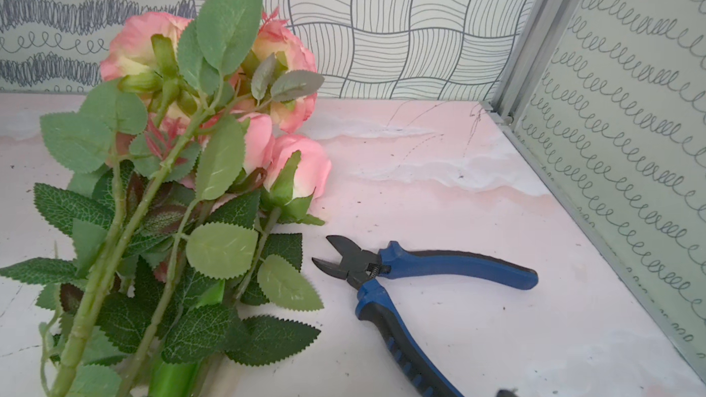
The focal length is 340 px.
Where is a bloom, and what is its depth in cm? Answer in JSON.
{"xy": [129, 60], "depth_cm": 21.2}
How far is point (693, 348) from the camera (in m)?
0.276
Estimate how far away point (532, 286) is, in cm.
23.5
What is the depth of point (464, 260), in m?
0.237
